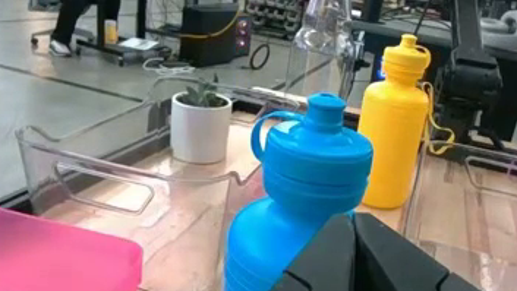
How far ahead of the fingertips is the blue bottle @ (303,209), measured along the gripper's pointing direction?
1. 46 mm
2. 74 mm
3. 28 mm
2
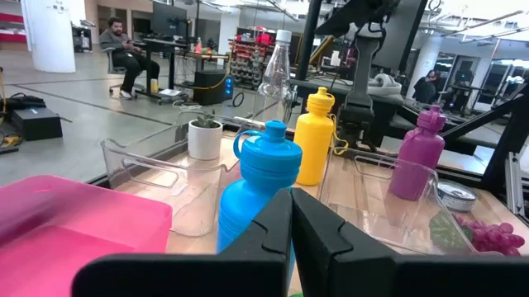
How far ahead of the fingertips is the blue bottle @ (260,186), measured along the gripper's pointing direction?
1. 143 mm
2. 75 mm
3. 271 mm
2
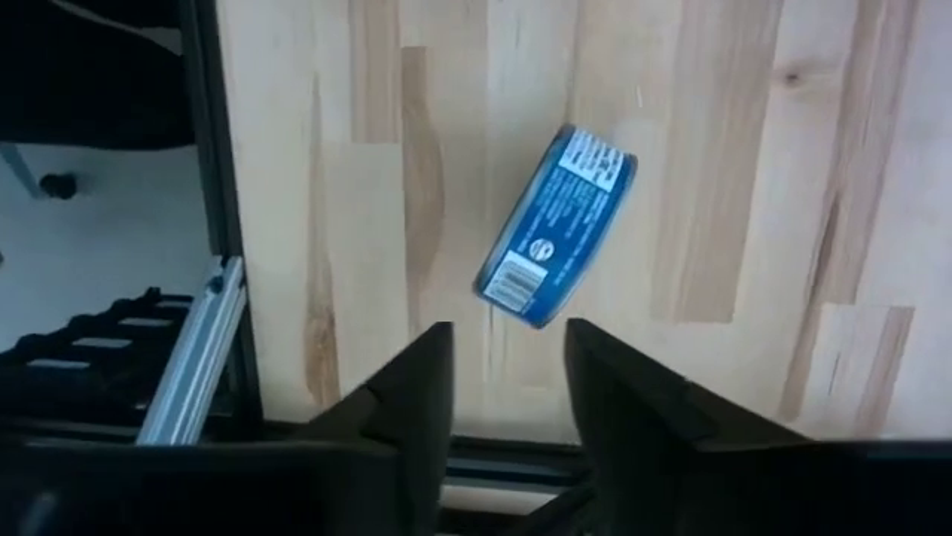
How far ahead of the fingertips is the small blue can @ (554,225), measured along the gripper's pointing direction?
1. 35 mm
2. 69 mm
2
